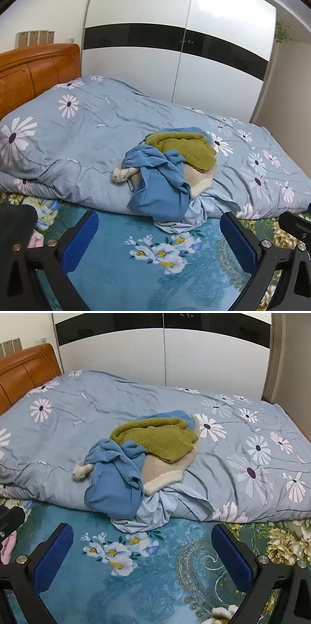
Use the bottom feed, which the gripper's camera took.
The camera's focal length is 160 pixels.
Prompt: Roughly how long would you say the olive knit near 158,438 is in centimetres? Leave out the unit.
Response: 25.7

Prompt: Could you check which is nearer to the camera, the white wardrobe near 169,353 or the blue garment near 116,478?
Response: blue garment

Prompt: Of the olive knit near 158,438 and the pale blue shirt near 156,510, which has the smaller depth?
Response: pale blue shirt

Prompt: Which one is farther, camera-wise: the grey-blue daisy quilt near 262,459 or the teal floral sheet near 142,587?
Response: grey-blue daisy quilt

